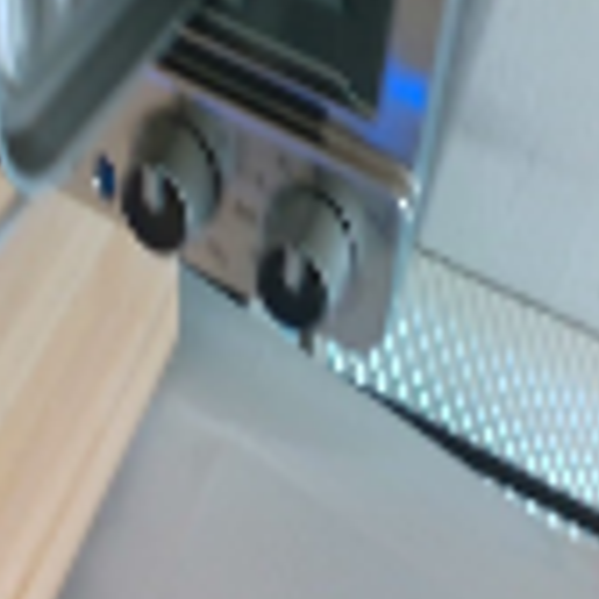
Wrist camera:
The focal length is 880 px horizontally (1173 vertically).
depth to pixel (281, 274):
32.2 centimetres
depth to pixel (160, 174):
32.8 centimetres
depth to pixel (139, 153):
33.6 centimetres
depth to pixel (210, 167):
33.6 centimetres
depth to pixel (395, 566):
70.7 centimetres
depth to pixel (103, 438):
66.5 centimetres
